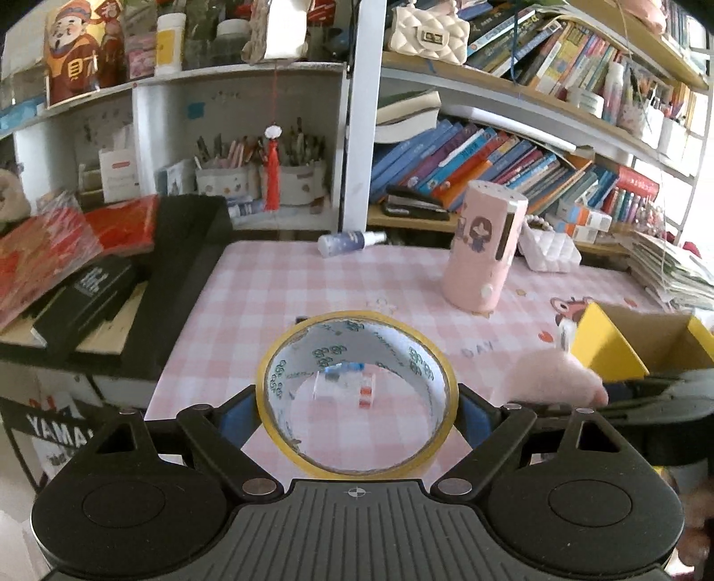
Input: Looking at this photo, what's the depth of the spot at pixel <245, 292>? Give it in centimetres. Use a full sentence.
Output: Along the camera's viewing axis, the spot at pixel <245, 292> is 42.7cm out.
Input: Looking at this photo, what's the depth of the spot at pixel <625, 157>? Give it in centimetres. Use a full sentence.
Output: Along the camera's viewing axis, the spot at pixel <625, 157> is 74.6cm out.
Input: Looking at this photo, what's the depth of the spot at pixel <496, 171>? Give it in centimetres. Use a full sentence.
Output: Along the camera's viewing axis, the spot at pixel <496, 171> is 59.5cm out.
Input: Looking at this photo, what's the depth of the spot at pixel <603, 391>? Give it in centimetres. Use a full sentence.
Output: Along the camera's viewing axis, the spot at pixel <603, 391> is 16.5cm out.
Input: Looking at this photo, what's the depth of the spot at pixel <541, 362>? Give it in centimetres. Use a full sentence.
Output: Along the camera's viewing axis, the spot at pixel <541, 362> is 18.6cm out.
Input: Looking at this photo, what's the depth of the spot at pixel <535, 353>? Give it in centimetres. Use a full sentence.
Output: Along the camera's viewing axis, the spot at pixel <535, 353> is 19.5cm out.
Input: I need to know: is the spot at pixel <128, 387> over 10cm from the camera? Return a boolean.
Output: True
